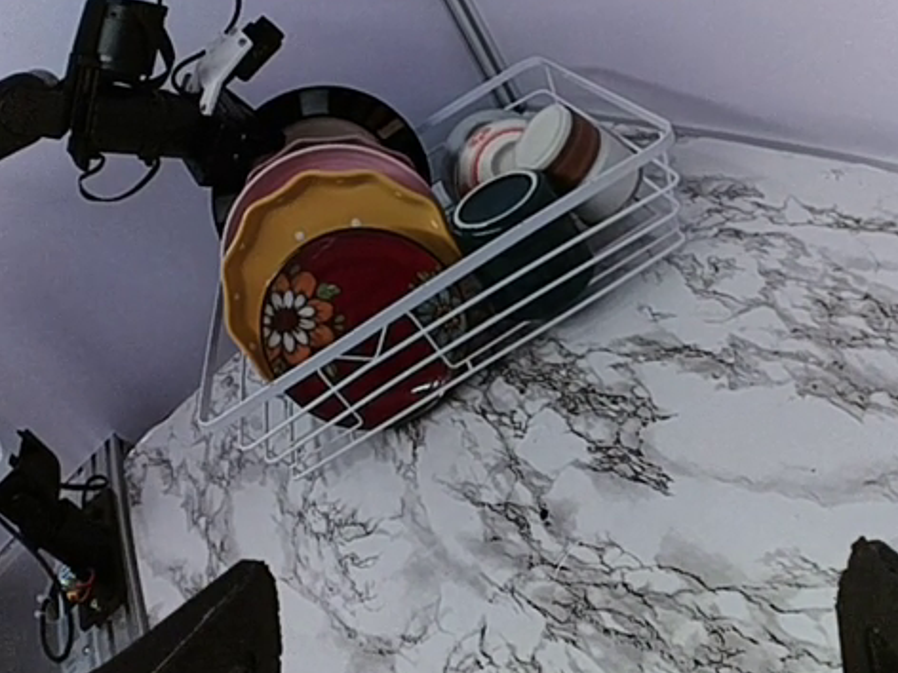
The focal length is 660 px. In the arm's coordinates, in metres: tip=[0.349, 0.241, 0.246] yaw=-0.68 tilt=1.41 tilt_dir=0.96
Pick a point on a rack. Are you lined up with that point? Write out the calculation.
Rack: at (583, 267)
Where the gripper would land if lowered vertically: below the image
Gap right in the image ≈ -0.050 m
Gap up in the image ≈ 0.348 m
Image right, in the arm's axes = (cos(yaw), sin(yaw)) = (cos(-0.68), sin(-0.68)) = (0.778, -0.629)
Image up, in the arm's axes = (-sin(yaw), cos(yaw)) = (0.629, 0.778)
Move = gap right * image right + gap up * image up = -0.050 * (0.778, -0.629) + 0.348 * (0.629, 0.778) = (0.180, 0.302) m
Goal = tip + move = (0.349, 0.241) + (0.180, 0.302) = (0.529, 0.543) m
Length of the move = sqrt(0.180^2 + 0.302^2) = 0.352 m
Lined up (within 0.02 m)? 0.352 >= 0.02, so no
